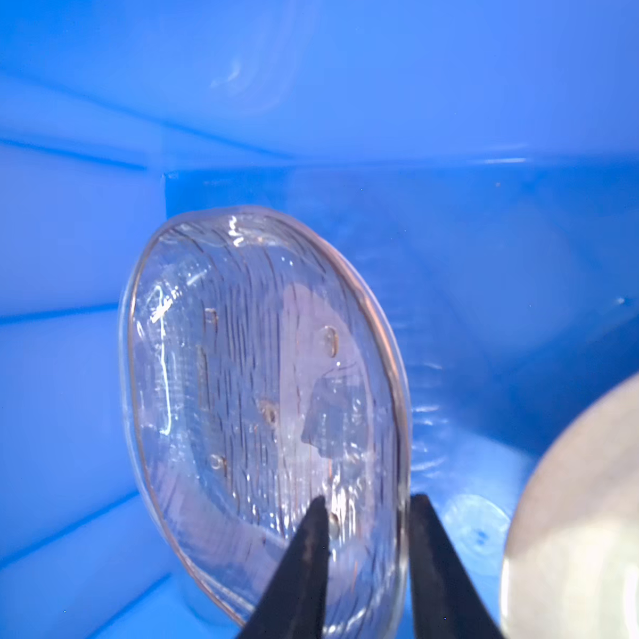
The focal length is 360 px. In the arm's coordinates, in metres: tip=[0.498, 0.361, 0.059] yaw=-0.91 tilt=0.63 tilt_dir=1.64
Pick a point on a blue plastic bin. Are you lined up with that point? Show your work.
Blue plastic bin: at (586, 180)
Going straight down, the gripper lands at: (389, 491)
Error right in the image ≈ 0.044 m
Error up in the image ≈ 0.081 m
Image right, in the arm's axes = (cos(yaw), sin(yaw)) = (cos(-0.91), sin(-0.91)) = (0.614, -0.790)
Image up, in the arm's axes = (-sin(yaw), cos(yaw)) = (0.790, 0.614)
Move = error right · image right + error up · image up = 0.044 · (0.614, -0.790) + 0.081 · (0.790, 0.614) = (0.091, 0.015) m
Goal = tip + move = (0.498, 0.361) + (0.091, 0.015) = (0.589, 0.376) m
Length of the move = √(0.091² + 0.015²) = 0.092 m
Lined up (within 0.02 m)? 0.092 ≥ 0.02, so no
